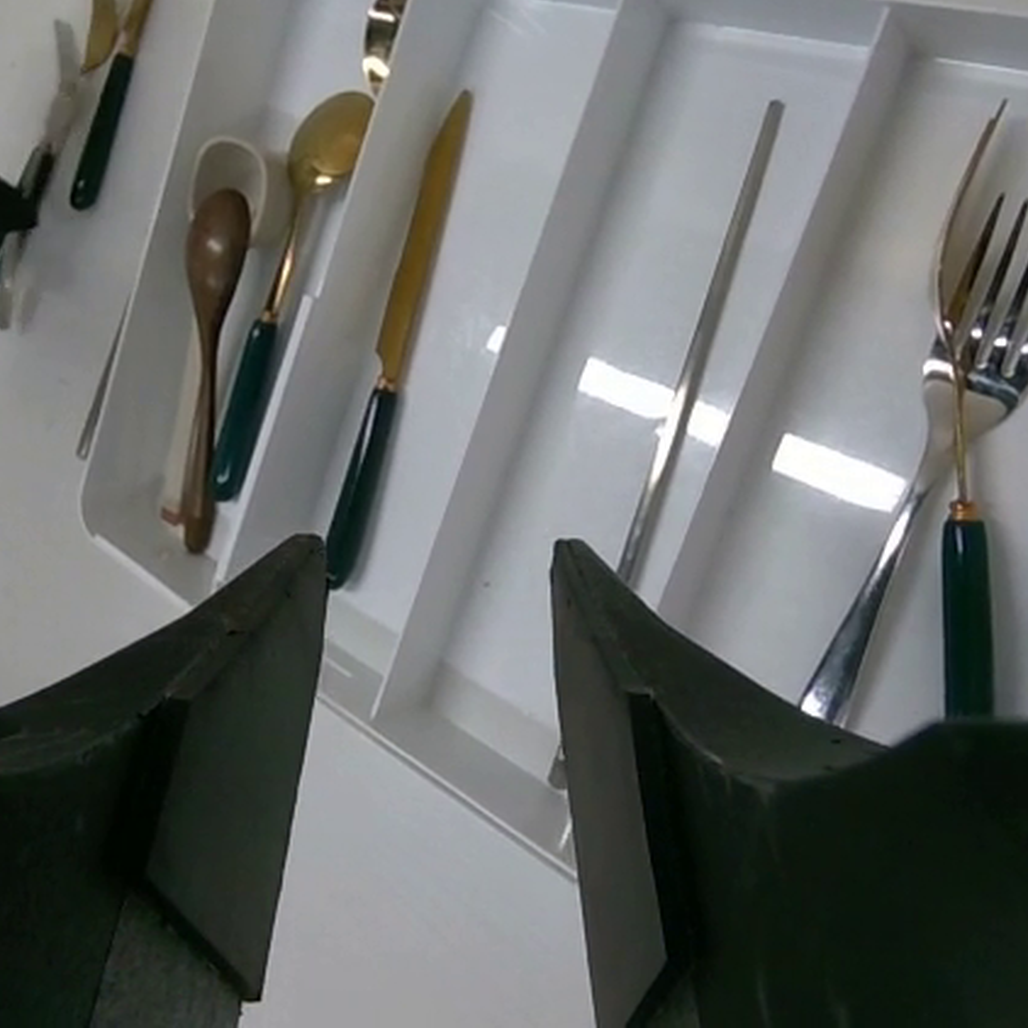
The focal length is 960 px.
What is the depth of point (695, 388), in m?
0.306
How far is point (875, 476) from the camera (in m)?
0.275
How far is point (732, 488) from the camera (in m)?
0.295
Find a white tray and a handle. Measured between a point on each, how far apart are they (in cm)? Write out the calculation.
White tray: at (622, 84), depth ≈ 31.3 cm
Handle: at (366, 466), depth ≈ 37.0 cm
Offset in the image plane ≈ 15.6 cm
Depth offset = 37.0 - 31.3 = 5.7 cm
Distance = √(offset in the image plane² + depth offset²) = √(15.6² + 5.7²) = 16.6 cm
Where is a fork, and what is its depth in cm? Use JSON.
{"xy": [999, 364], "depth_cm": 25.6}
